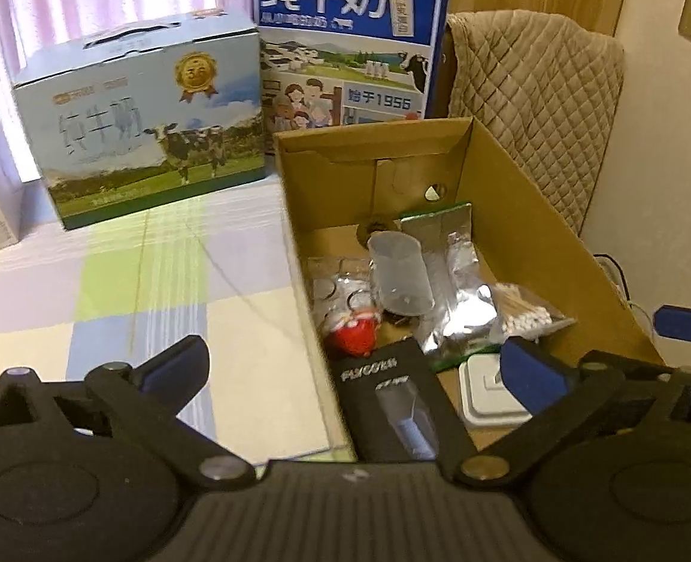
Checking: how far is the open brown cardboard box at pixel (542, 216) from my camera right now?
0.359 metres, roughly.
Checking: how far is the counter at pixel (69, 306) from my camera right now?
0.414 metres, roughly.
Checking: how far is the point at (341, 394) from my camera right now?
0.323 metres, roughly.
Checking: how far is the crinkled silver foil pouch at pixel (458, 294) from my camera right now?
0.387 metres, roughly.
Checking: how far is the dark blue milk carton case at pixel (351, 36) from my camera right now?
0.448 metres, roughly.
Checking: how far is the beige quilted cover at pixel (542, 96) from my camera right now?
0.648 metres, roughly.
